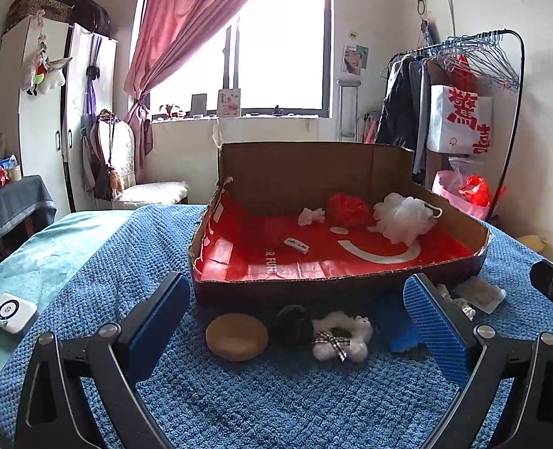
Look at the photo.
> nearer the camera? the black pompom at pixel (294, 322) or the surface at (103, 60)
The black pompom at pixel (294, 322)
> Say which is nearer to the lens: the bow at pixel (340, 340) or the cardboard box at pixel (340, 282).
The bow
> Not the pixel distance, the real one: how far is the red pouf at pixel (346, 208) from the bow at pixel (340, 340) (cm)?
Roughly 26.4cm
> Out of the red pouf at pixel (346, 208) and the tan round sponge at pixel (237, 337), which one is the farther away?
The red pouf
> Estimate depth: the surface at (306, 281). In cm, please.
Roughly 23.8cm
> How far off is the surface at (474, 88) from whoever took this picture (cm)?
Roughly 88.0cm
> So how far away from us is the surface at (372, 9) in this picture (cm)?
Roughly 149.1cm
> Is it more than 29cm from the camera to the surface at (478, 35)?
Yes
